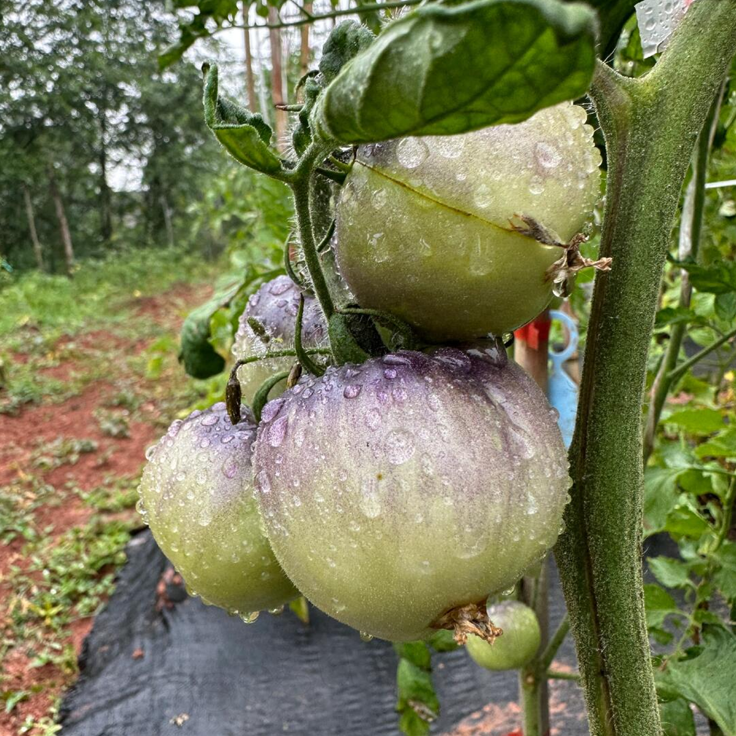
the tomato cluster at (397, 422) distance from lens (inches): 9.5
nearer item, the green leaflet at (238, 129) vs the blue plastic object at (563, 381): green leaflet
farther from viewpoint the small green tomato at (510, 640) vs the green tomato at (465, 222): small green tomato
the green tomato at (465, 222) ↔ the blue plastic object at (563, 381) distance (inches): 12.7
nearest pick (point (174, 472), the unripe tomato fruit at (410, 484)): unripe tomato fruit at (410, 484)
point (437, 465) observed depth (inches): 9.3
depth to point (492, 308) (inches): 9.6
